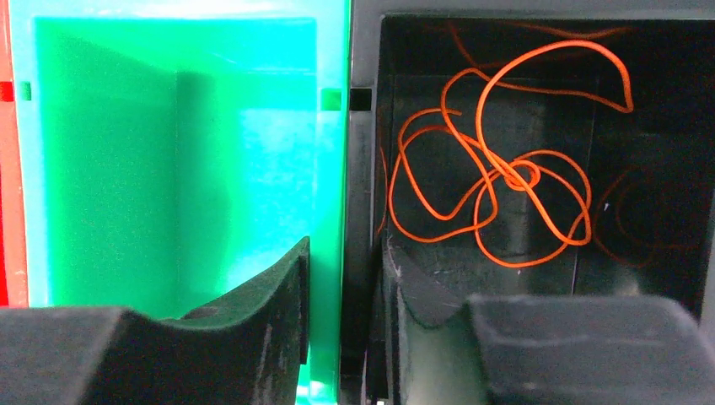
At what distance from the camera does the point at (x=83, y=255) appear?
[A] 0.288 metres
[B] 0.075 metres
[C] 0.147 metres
[C]

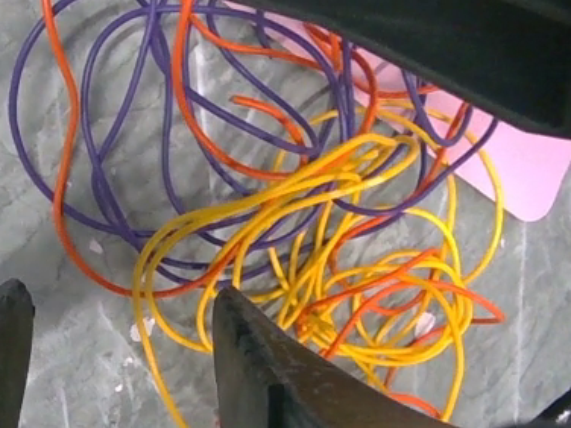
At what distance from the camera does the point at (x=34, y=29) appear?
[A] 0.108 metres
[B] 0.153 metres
[B]

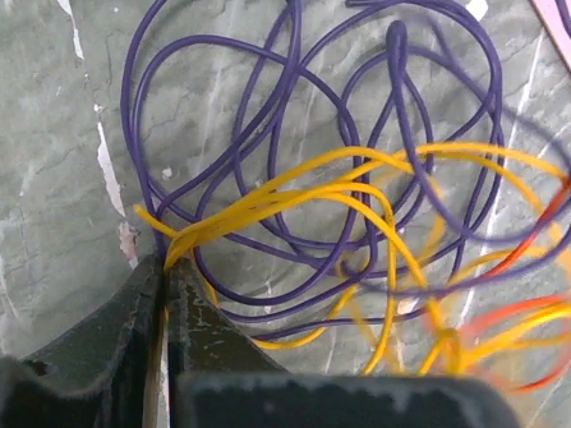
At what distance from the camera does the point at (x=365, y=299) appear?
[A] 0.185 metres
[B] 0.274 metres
[A]

